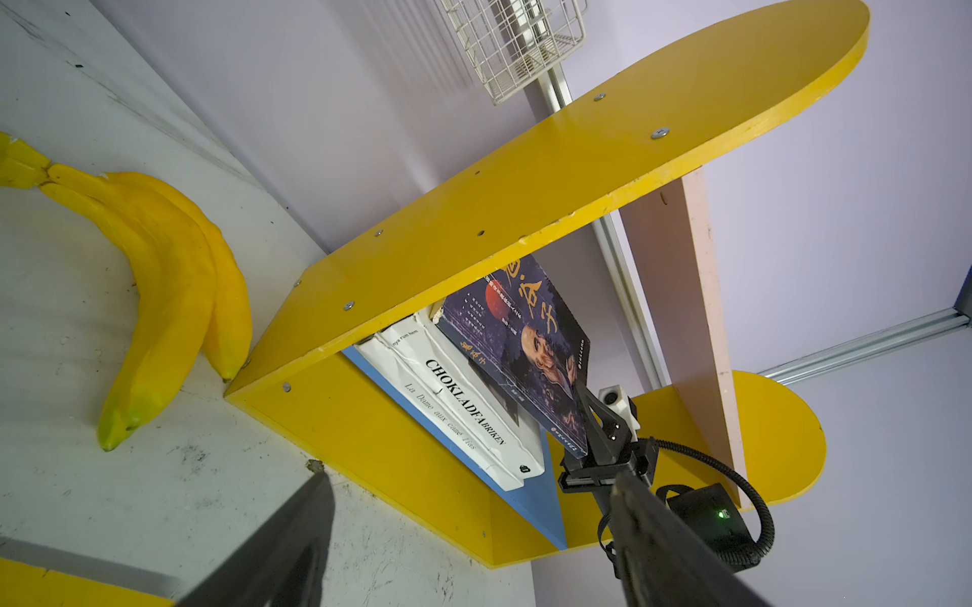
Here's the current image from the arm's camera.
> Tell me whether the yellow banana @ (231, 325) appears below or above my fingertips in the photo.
above
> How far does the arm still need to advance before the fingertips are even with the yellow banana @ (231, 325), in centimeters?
18.4 cm
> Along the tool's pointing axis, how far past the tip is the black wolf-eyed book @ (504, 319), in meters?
0.217 m
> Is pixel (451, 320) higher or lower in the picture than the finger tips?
higher
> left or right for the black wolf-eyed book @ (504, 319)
right
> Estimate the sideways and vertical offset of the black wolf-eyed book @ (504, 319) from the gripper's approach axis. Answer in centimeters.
2.5 cm right / 7.3 cm down
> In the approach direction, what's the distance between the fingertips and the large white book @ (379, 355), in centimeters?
16.5 cm
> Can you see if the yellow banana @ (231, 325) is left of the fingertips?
yep
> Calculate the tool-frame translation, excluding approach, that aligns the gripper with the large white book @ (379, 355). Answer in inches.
3.1 in left / 2.9 in down
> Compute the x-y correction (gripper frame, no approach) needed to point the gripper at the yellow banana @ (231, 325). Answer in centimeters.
20.7 cm left / 5.9 cm down
